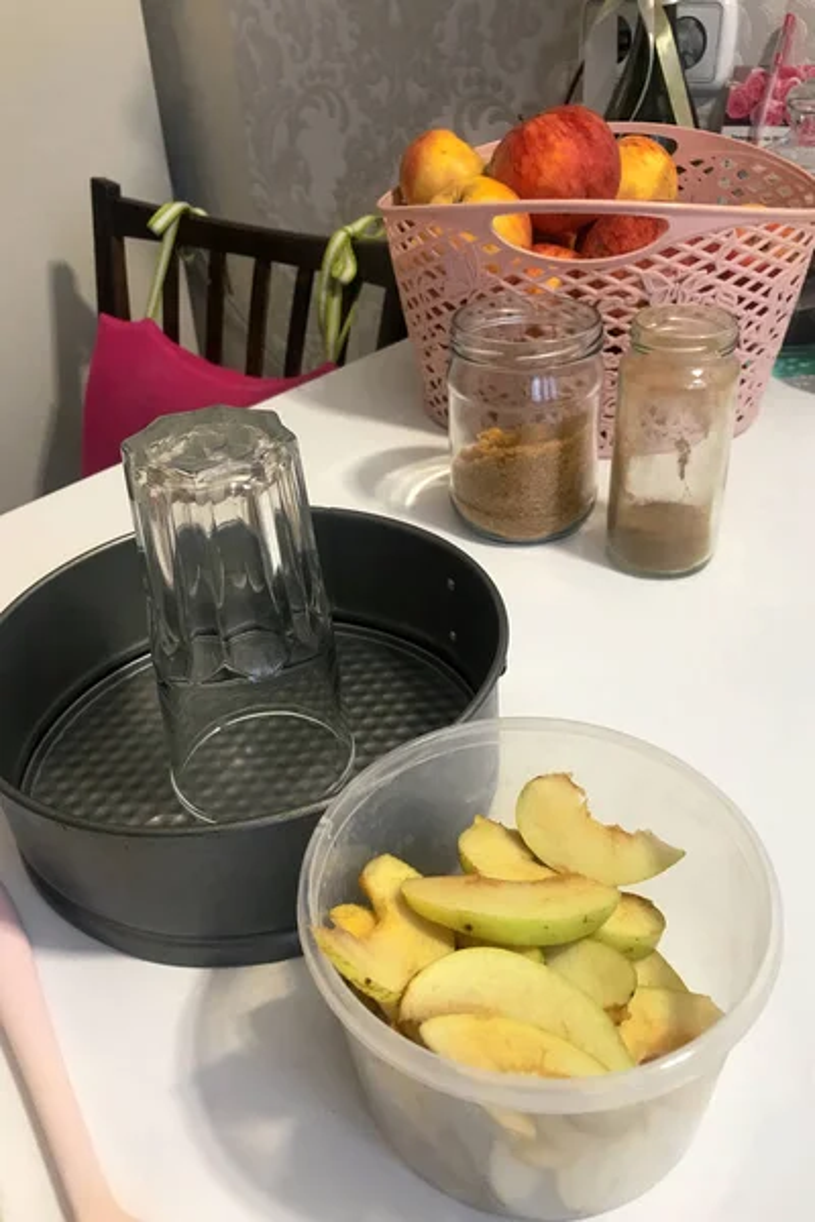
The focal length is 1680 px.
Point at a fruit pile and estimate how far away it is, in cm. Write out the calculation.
Location: (522, 946)
Endpoints: (314, 929), (710, 998)
Size in pixels = √((710 - 314)² + (998 - 929)²) = 402 px
Real size ≈ 13.2 cm
Depth = focal length × real size / size in pixels = 1680 × 13.2 / 402 = 55.2 cm
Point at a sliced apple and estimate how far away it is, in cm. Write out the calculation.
Location: (512, 1001)
Endpoints: (414, 976), (616, 1029)
Size in pixels = √((616 - 414)² + (1029 - 976)²) = 209 px
Real size ≈ 6.7 cm
Depth = focal length × real size / size in pixels = 1680 × 6.7 / 209 = 53.9 cm
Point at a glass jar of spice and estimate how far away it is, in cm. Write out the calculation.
Location: (673, 438)
Endpoints: (655, 575), (689, 306)
Size in pixels = √((689 - 655)² + (575 - 306)²) = 271 px
Real size ≈ 12.8 cm
Depth = focal length × real size / size in pixels = 1680 × 12.8 / 271 = 79.4 cm
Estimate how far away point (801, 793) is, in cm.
67.1
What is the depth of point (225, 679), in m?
0.76
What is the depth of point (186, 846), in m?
0.58
